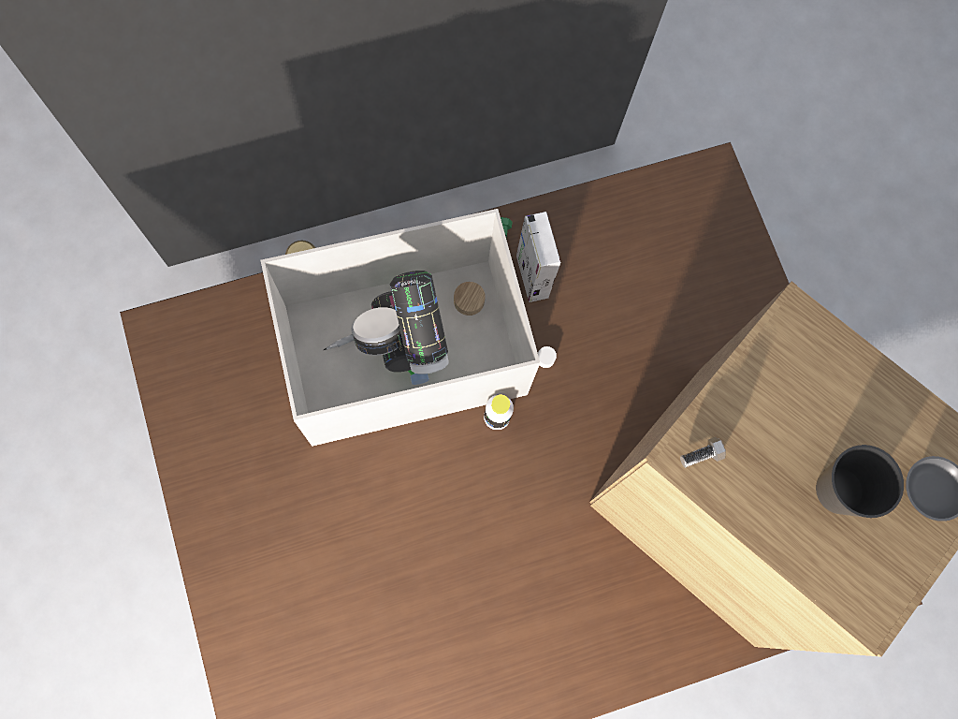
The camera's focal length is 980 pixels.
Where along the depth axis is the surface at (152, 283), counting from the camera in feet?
7.9
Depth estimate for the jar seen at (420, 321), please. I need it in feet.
4.9
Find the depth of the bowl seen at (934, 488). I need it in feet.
4.0
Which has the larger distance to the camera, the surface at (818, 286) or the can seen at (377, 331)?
surface at (818, 286)
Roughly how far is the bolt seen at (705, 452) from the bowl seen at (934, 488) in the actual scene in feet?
1.0
